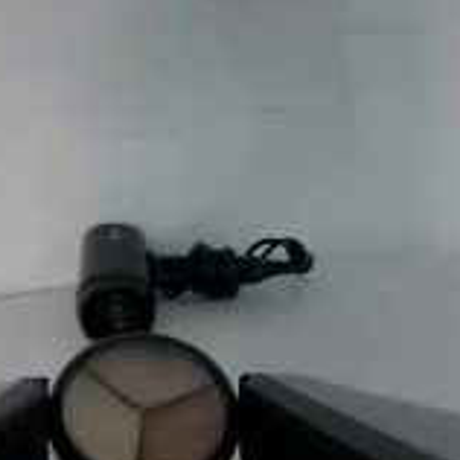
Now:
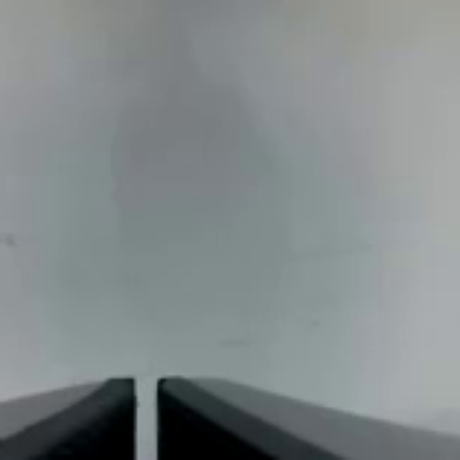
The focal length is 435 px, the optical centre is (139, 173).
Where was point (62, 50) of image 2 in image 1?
out of view
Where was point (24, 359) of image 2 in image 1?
[42, 110]
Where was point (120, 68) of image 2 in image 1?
out of view
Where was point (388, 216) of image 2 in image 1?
[438, 17]
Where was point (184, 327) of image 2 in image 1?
[207, 92]
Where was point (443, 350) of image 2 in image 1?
out of view
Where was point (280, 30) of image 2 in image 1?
out of view
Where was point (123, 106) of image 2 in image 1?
out of view
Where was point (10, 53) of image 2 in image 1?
out of view
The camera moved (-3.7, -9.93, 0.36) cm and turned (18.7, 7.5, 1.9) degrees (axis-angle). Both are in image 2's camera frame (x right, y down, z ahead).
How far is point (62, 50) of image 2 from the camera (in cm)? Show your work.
In image 1: out of view, so can't triangulate
Depth by eye ≈ 40.6 cm
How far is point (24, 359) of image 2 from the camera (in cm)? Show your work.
In image 1: (42, 110)
Lens distortion: too large to triangulate
Depth by eye ≈ 38.1 cm
